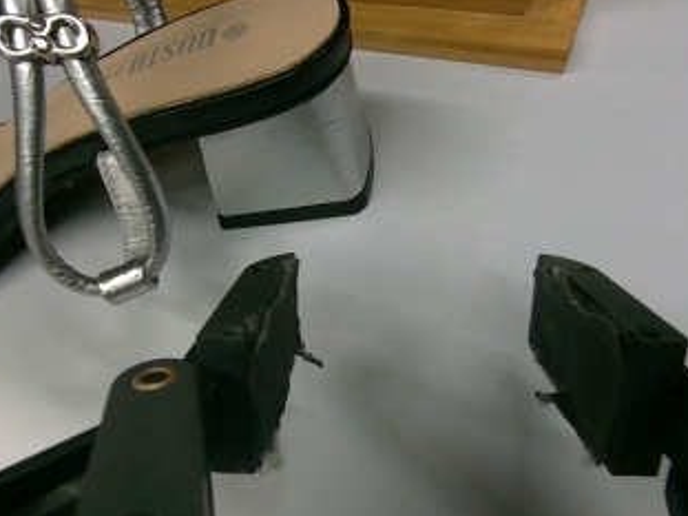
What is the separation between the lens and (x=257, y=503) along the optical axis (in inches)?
4.32

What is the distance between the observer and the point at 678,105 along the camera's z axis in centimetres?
15.4

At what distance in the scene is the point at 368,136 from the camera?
16.1cm

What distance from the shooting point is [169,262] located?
0.515ft

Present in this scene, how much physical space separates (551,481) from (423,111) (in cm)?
12.7

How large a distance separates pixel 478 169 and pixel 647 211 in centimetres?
5.1

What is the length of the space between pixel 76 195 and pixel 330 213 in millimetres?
101

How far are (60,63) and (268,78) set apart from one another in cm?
4.4

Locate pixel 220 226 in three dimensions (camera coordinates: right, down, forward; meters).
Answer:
(-0.040, -0.010, 0.161)

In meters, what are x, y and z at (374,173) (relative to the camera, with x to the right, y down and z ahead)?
(0.011, -0.028, 0.162)

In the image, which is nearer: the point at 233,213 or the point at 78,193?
the point at 233,213

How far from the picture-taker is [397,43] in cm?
19.5

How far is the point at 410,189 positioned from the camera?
6.11 inches

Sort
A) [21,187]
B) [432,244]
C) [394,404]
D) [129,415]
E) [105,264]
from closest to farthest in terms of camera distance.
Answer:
[129,415], [21,187], [394,404], [432,244], [105,264]

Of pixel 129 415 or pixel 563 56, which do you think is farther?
pixel 563 56

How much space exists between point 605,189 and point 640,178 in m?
0.012

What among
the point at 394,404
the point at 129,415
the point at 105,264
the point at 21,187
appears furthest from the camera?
the point at 105,264

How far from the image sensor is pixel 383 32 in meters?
0.195

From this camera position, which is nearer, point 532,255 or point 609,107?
point 532,255

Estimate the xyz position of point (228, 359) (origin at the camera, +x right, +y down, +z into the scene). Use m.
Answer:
(-0.016, 0.014, 0.068)

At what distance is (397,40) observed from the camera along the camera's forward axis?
0.194m

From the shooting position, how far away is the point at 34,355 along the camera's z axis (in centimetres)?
14.6
